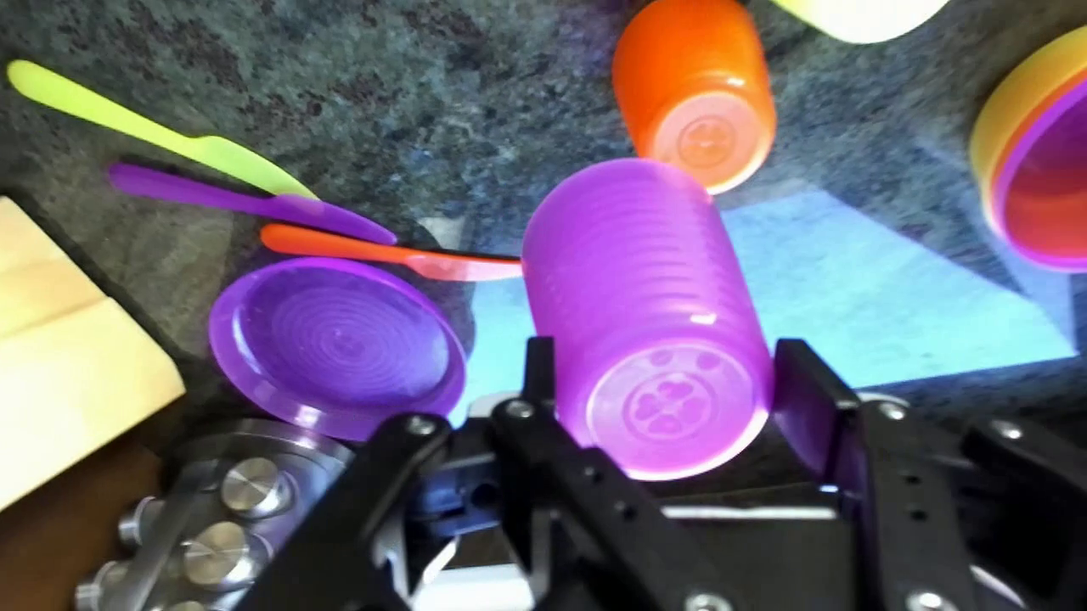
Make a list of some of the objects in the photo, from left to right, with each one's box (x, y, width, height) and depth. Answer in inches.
yellow-green plastic knife: [7, 59, 311, 140], 13.4 in
purple plastic knife: [108, 163, 289, 82], 14.8 in
purple plastic plate: [209, 258, 256, 182], 18.5 in
orange plastic knife: [261, 223, 261, 59], 15.8 in
orange plastic cup: [612, 0, 164, 193], 9.9 in
stacked plastic bowl: [971, 27, 116, 245], 11.2 in

